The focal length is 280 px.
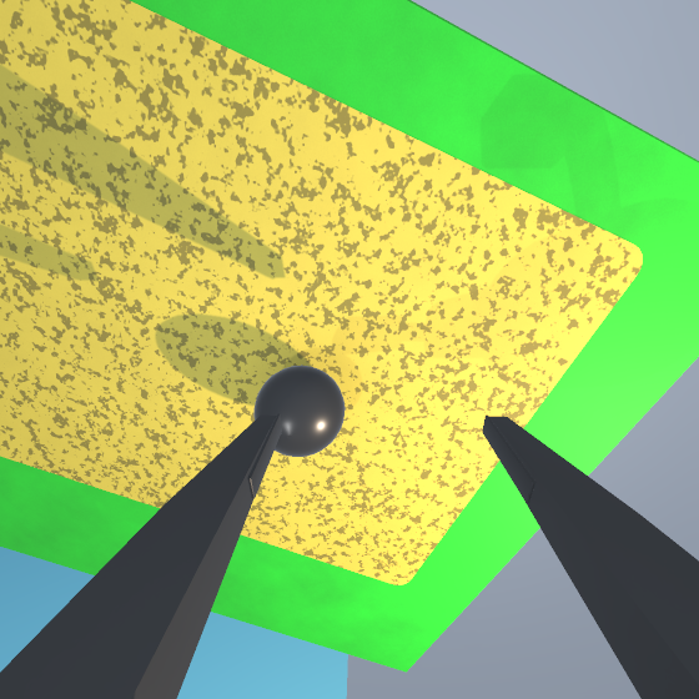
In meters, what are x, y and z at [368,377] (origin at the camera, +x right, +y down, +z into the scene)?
(0.014, 0.020, 0.200)

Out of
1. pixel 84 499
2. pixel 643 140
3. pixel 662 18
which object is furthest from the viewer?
pixel 662 18

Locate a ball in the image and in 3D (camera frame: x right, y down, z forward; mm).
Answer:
(302, 408), at (-26, 32, 152)

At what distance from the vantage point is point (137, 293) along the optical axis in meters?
0.187

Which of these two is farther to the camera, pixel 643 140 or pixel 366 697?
pixel 366 697

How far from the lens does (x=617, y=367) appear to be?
192mm

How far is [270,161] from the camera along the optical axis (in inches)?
6.25

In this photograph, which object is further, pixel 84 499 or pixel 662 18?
pixel 662 18

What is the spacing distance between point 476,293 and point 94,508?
0.376m

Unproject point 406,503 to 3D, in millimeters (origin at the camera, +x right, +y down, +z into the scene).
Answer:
(48, 132, 237)

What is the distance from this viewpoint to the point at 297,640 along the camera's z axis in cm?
47.3

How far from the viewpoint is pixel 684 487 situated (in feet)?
3.853

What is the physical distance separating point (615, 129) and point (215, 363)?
0.277 meters

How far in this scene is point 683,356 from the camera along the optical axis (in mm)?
188

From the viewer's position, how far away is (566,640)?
1.542 m

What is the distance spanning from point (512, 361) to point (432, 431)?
2.99 inches

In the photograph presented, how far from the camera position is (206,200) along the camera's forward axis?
0.167 m

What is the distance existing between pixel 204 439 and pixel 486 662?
8.025ft
